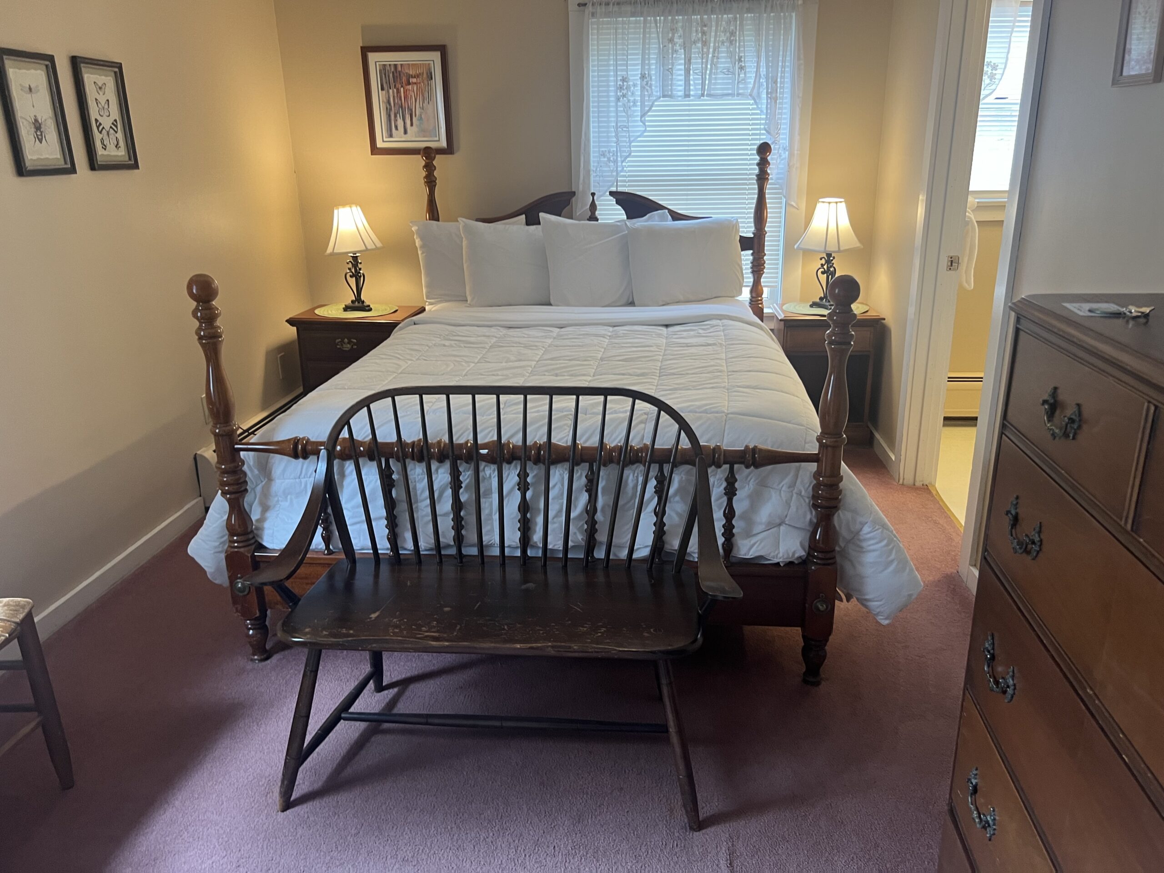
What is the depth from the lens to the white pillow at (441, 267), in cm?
382.0
